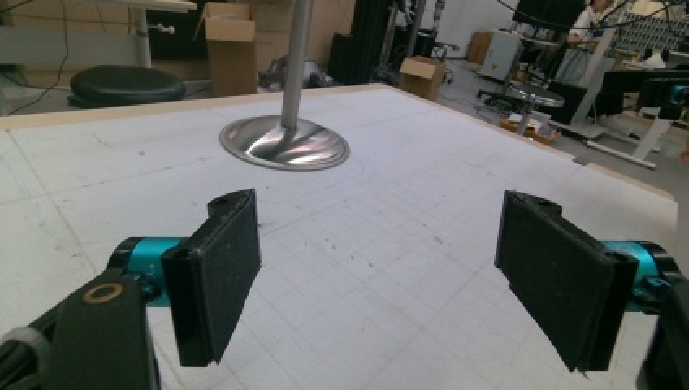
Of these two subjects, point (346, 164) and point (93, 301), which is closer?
point (93, 301)

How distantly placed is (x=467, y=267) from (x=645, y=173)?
3.385 metres

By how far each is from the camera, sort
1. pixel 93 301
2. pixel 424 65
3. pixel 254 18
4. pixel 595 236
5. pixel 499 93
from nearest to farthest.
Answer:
pixel 93 301
pixel 595 236
pixel 254 18
pixel 424 65
pixel 499 93

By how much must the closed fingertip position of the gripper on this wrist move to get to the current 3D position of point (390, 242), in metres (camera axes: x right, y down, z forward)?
(0.027, 0.031, 0.168)

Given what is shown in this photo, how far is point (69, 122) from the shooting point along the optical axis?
36.2cm

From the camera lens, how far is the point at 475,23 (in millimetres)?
4228

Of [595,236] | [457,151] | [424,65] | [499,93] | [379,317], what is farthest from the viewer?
[499,93]

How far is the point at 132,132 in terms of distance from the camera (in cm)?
36.9

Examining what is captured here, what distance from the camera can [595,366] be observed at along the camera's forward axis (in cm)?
7.0

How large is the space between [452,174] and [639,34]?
156.23 inches

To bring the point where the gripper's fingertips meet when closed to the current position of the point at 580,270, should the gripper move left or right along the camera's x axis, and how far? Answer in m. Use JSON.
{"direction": "right", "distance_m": 0.038}

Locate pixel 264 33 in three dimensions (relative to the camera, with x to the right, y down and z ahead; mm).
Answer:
(-631, -1266, 2749)

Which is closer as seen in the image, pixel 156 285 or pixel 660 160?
pixel 156 285

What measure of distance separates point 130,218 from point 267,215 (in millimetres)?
97

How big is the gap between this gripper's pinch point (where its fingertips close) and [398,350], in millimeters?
118

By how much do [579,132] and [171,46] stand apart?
3300 mm

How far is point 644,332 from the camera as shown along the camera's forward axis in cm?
24.5

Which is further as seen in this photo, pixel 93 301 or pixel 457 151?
pixel 457 151

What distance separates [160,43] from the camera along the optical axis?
6.722 feet

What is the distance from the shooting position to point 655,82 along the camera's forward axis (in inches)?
14.39

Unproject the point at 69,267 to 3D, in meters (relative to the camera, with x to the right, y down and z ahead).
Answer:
(-0.163, 0.043, 0.206)

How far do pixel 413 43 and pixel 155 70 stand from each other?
2859mm

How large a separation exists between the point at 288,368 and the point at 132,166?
0.238 metres

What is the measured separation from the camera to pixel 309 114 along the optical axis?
51.1 cm

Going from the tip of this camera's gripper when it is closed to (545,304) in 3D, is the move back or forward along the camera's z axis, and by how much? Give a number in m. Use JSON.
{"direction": "back", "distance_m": 0.031}

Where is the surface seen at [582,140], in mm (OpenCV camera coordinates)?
(2109, -484, 3106)

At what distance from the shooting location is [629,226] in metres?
0.384
